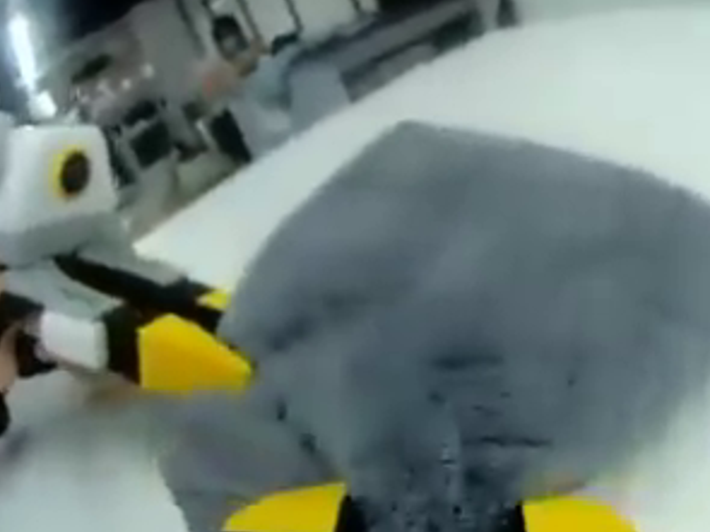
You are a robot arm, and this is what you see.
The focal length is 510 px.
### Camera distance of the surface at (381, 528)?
About 104 mm

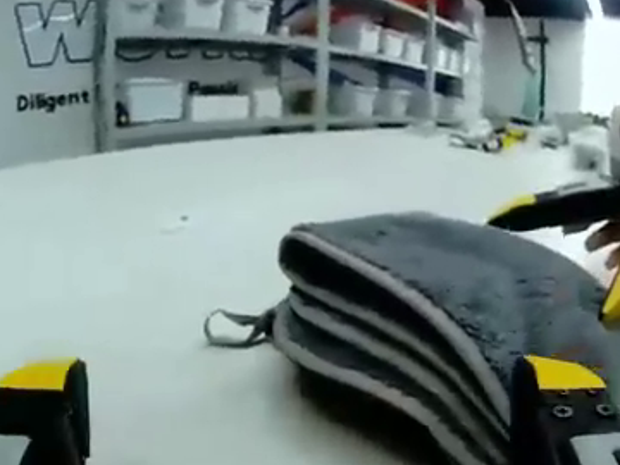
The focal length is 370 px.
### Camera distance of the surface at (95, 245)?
About 325 mm

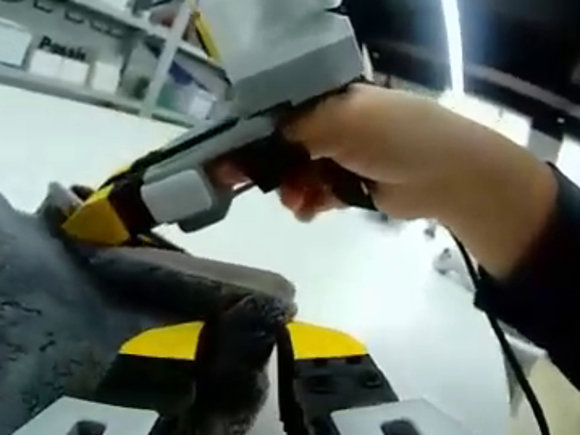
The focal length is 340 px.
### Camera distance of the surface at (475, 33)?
About 3556 mm

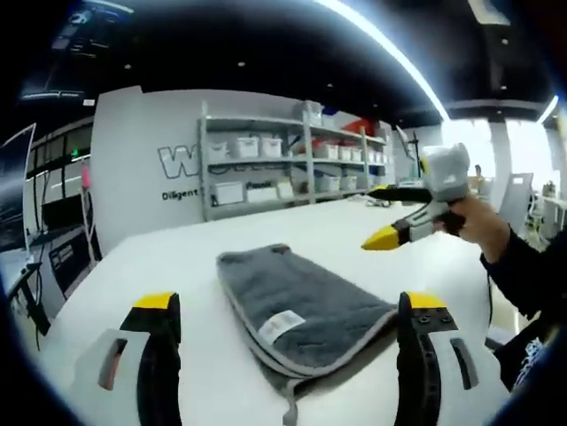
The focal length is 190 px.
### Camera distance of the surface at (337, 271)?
About 369 mm

